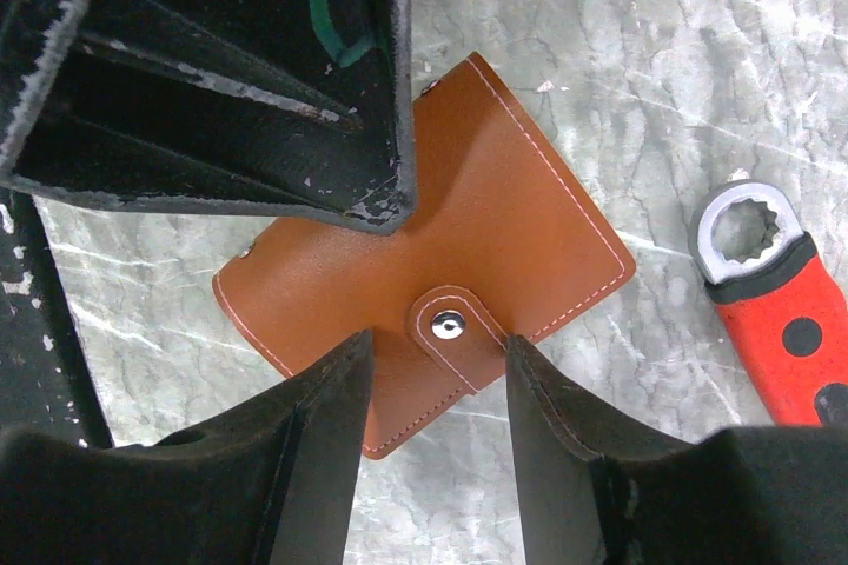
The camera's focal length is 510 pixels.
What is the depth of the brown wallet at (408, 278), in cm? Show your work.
Actual size ≈ 10.3 cm
Edges: (286, 376), (560, 158)
Apparent size = √((560 − 286)² + (376 − 158)²) = 350 px
Distance from the camera = focal length × actual size ÷ apparent size = 510 × 10.3 ÷ 350 = 15.0 cm
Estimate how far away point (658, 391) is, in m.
0.184
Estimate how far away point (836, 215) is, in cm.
16.6
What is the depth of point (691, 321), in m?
0.176
